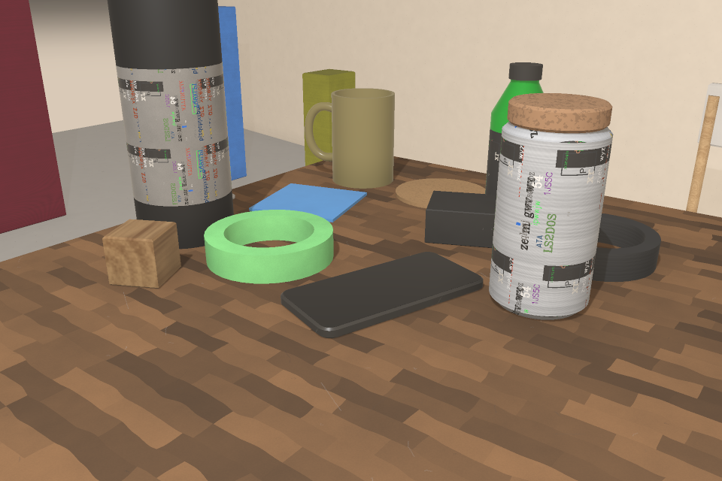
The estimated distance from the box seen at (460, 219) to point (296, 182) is 26 centimetres.
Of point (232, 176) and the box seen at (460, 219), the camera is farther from point (232, 176).
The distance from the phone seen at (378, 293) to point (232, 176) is 346 centimetres.
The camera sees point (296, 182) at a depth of 77 centimetres.
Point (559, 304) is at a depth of 45 centimetres.
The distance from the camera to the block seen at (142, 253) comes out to 49 centimetres.
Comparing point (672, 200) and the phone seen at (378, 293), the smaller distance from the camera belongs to the phone seen at (378, 293).
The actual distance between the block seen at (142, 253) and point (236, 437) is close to 20 centimetres.
